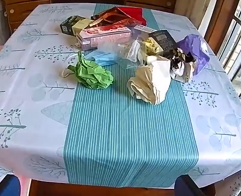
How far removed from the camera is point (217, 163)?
0.307 meters

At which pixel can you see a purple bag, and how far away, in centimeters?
(197, 51), 45.2 centimeters

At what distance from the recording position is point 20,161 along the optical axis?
289 millimetres

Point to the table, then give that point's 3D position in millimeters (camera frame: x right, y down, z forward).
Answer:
[24, 113], at (-175, 25, 307)

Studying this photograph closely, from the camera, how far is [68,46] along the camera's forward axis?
18.41 inches

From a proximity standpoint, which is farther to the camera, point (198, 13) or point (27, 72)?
point (198, 13)

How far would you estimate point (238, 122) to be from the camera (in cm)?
37.2

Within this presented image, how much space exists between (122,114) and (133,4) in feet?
3.467

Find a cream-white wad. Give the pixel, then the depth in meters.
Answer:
(152, 85), 0.327 meters

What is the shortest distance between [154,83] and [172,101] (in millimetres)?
75

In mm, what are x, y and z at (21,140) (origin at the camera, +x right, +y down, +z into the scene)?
(-163, 67, 270)

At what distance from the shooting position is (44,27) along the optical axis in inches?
21.11

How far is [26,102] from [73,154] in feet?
0.473

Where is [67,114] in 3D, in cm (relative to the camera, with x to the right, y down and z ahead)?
(-9.3, 2.9, 31.8)

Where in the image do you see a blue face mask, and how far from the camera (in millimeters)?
[107, 58], 415 millimeters

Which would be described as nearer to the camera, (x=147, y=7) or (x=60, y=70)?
(x=60, y=70)

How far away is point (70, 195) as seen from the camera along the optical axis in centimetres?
78.5

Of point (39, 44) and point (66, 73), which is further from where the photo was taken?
point (39, 44)

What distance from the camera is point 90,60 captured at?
41.0 centimetres

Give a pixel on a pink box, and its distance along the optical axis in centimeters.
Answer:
(105,36), 45.6 centimeters

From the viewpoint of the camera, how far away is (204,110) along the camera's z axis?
37.8 centimetres

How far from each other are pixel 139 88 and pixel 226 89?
0.889 feet
